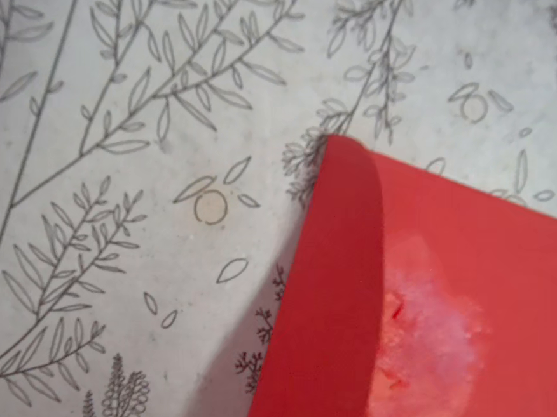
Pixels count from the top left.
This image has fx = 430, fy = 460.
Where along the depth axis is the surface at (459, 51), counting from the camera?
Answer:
4.1 inches, roughly.
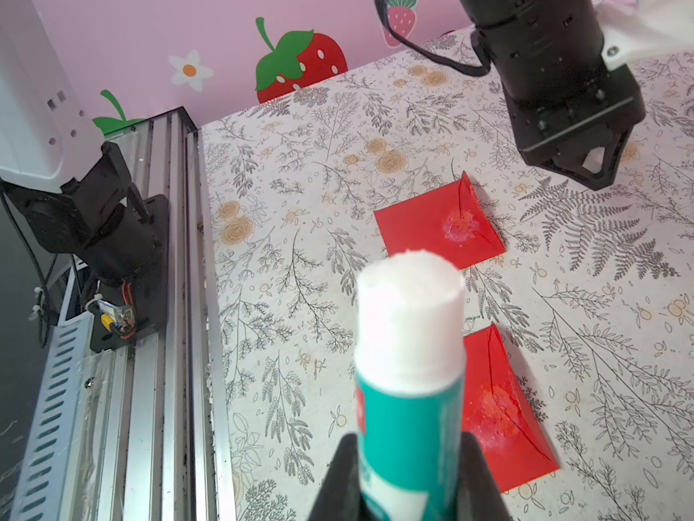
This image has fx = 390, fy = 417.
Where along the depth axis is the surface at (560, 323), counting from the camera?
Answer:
12.7 inches, roughly.
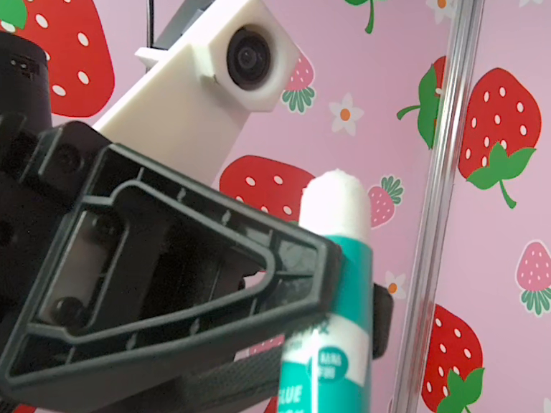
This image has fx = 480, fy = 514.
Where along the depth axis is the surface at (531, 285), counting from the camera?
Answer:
26.3 inches, roughly.
